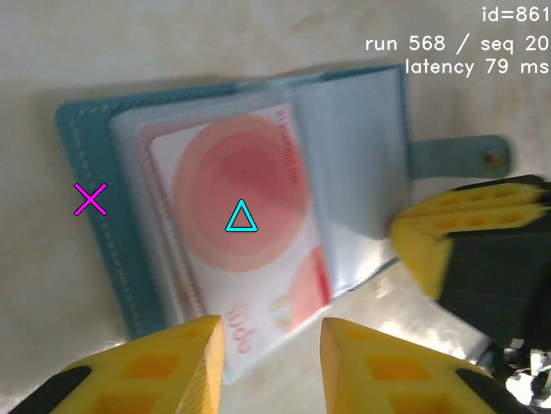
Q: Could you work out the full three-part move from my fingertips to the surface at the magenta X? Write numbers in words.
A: Left: two inches / up: one inch / forward: one inch.
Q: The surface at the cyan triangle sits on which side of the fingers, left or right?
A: Left.
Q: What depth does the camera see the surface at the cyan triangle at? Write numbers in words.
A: Five inches.
